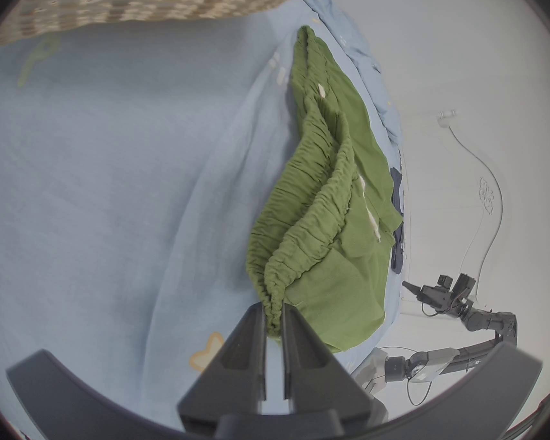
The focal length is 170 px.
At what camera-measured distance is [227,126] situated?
0.094m

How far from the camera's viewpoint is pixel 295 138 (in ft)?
0.466

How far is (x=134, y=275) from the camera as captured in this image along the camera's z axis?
58 millimetres

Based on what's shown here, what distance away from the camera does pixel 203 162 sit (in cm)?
8.4

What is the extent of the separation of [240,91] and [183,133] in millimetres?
57

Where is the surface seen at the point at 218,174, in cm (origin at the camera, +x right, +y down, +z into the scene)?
(-3.2, -2.6, 9.0)

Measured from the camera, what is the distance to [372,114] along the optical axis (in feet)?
1.530

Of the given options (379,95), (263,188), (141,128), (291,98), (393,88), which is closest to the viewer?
(141,128)

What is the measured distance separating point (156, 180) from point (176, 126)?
3.1cm

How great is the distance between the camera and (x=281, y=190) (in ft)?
0.356

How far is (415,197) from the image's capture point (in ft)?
2.820

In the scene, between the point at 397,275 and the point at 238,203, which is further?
the point at 397,275

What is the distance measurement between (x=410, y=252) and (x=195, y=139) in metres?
1.124

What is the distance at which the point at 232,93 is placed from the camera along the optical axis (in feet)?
0.313

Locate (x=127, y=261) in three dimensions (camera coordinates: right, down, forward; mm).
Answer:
(-64, 18, 57)

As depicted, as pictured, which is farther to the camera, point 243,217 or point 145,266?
point 243,217

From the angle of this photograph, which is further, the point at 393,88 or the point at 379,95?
the point at 393,88

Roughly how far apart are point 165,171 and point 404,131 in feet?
5.153

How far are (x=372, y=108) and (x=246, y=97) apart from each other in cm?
65.6

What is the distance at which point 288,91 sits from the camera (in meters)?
0.135

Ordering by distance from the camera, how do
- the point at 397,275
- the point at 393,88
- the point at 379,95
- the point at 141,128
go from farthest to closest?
the point at 393,88 > the point at 397,275 > the point at 379,95 > the point at 141,128

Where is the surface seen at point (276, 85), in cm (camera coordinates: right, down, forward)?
(0.1, -12.0, 12.4)

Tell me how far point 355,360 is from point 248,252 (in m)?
0.365
